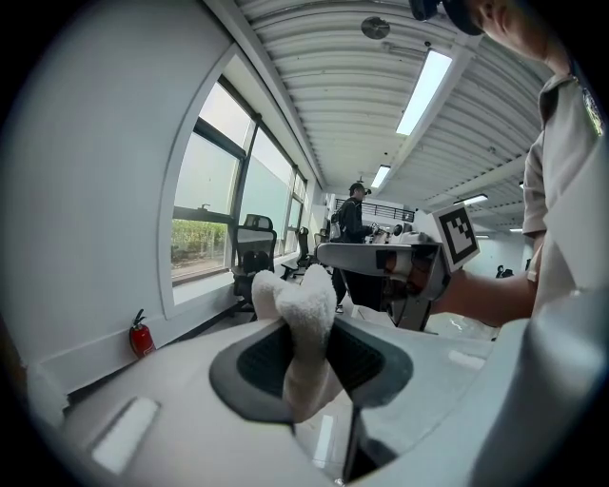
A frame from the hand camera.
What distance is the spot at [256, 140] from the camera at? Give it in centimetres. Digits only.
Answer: 180
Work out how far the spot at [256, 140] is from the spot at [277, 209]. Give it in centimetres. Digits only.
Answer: 136
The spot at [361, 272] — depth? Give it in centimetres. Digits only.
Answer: 15
